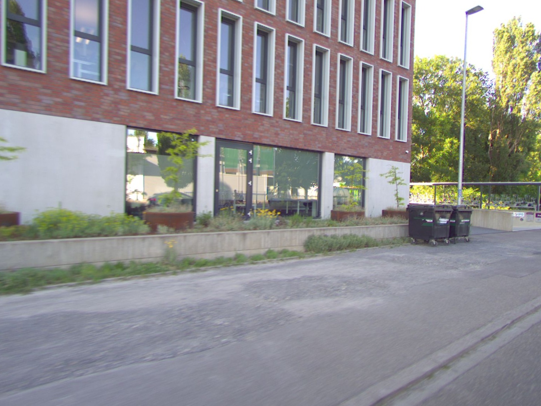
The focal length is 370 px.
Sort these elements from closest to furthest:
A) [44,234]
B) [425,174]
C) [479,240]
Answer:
[44,234] → [479,240] → [425,174]

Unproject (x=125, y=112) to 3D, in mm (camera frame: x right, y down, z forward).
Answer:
(-3897, -2342, 10045)

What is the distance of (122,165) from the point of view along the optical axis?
395 inches

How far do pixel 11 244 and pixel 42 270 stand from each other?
0.63 meters

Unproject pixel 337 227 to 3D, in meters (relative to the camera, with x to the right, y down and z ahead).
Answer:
(1.97, 0.69, 10.81)

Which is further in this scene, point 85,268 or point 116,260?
point 116,260

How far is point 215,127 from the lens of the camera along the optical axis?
11.7 metres

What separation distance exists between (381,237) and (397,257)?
9.54 ft

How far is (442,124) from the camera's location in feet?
164

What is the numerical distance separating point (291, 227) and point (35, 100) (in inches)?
272

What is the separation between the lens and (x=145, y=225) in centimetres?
795

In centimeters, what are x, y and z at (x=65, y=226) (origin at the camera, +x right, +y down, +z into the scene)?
(-398, 44, 726)

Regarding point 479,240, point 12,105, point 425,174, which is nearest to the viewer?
point 12,105

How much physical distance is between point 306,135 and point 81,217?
8384 mm

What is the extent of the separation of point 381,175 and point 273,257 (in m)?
9.81

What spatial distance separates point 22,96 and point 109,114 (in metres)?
1.91

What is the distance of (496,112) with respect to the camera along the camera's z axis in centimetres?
5653

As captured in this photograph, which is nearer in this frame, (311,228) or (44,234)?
(44,234)

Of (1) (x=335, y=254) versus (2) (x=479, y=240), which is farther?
(2) (x=479, y=240)

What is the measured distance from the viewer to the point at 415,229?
12.2m

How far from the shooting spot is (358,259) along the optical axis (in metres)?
8.73

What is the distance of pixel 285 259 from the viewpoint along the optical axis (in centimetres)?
864

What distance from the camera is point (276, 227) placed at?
9.90m
